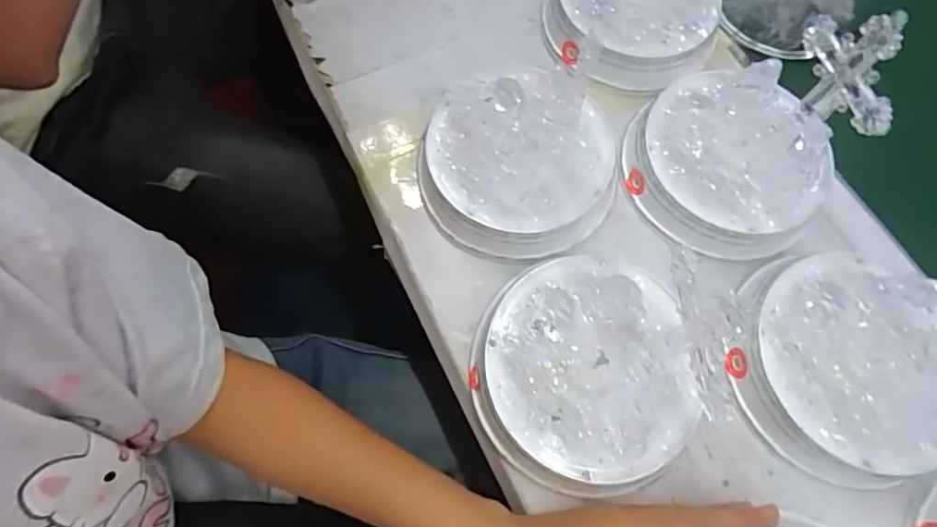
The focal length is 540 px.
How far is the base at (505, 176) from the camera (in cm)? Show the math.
Endpoints: (417, 164), (616, 164)
Actual size ≈ 15.0 cm
Apparent size = 616 − 417 = 199 px
Depth = focal length × actual size / apparent size = 540 × 15.0 / 199 = 40.7 cm
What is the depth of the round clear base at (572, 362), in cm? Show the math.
Endpoints: (586, 256), (586, 498)
Actual size ≈ 15.3 cm
Apparent size = 498 − 256 = 242 px
Depth = focal length × actual size / apparent size = 540 × 15.3 / 242 = 34.1 cm
